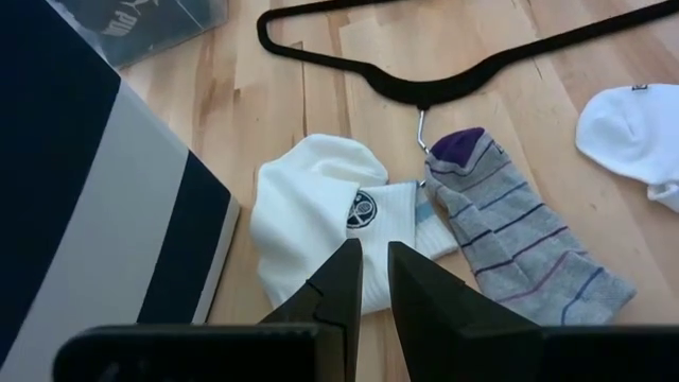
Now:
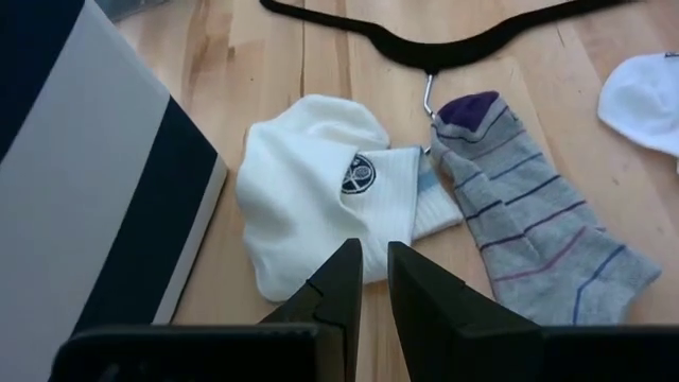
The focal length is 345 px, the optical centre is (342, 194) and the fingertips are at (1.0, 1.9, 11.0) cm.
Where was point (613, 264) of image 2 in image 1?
[593, 286]
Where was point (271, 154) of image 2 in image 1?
[280, 193]
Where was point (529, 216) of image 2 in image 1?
[518, 242]
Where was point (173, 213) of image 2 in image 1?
[195, 255]
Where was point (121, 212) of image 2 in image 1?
[153, 259]
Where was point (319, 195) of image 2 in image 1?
[326, 231]
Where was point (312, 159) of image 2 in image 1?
[318, 197]
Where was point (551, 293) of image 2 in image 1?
[539, 314]
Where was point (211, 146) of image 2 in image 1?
[225, 189]
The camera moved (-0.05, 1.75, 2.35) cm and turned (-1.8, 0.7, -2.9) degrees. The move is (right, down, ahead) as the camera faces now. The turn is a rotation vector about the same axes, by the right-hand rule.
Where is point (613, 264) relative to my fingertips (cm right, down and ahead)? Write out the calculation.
In image 1: (593, 286)
Lens distortion: small
Without the rotation = (593, 286) rotated by (1.8, -0.7, 2.9) degrees = (580, 286)
Shift in x = 580 − 613 = -33 px
Pixels from centre = 580 − 342 = 238 px
Depth = (focal length × move right − pixels from centre × move ahead) / shift = (345 × (-0.05) − 238 × 2.35) / (-33) = (-17.25 − 559.3) / (-33) = -576.55 / (-33) = 17.5 cm
Right of the camera ≈ 14.0 cm
Down from the camera ≈ 3.6 cm
From the fingertips = (right, down, depth) − fingertips = (14.0, 3.6, 17.5) − (1.0, 1.9, 11.0) = (13.0, 1.7, 6.5) cm
Between the fingers? no
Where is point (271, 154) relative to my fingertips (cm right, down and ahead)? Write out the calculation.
In image 1: (280, 193)
Lens distortion: small
Without the rotation = (280, 193) rotated by (1.8, -0.7, 2.9) degrees = (276, 179)
Shift in y = 179 − 154 = 25 px
Pixels from centre = 179 − 194 = -15 px
Depth = (focal length × move down − pixels from centre × move ahead) / shift = (345 × 1.75 − (-15) × 2.35) / 25 = (603.75 − (-35.25)) / 25 = 639 / 25 = 25.6 cm
Right of the camera = (x − centre x) × depth / focal length = (271 − 342) × 25.6 / 345 = -5.3 cm
Down from the camera = (y − centre y) × depth / focal length = (154 − 194) × 25.6 / 345 = -3.0 cm
From the fingertips = (right, down, depth) − fingertips = (-5.3, -3.0, 25.6) − (1.0, 1.9, 11.0) = (-6.3, -4.9, 14.6) cm
Between the fingers? no
